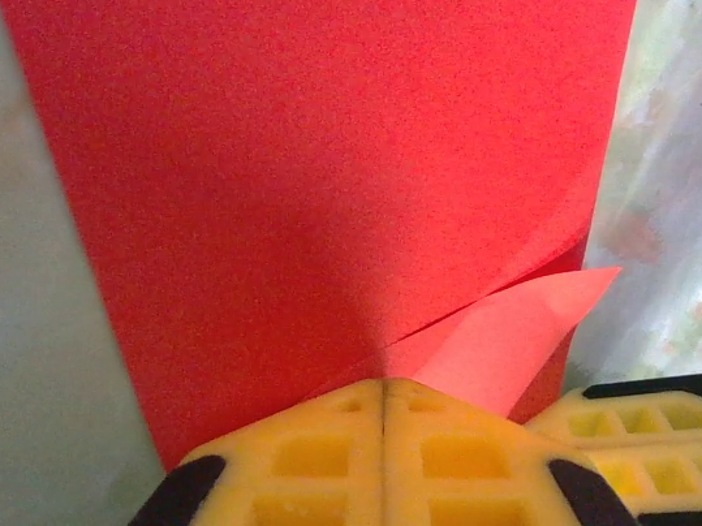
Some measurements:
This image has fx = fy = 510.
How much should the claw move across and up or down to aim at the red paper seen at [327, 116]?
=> Shift it 0.007 m left and 0.051 m up.
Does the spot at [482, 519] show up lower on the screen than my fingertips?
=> Yes.
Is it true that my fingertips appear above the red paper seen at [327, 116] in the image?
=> No.
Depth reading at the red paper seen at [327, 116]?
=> Depth: 0.065 m.
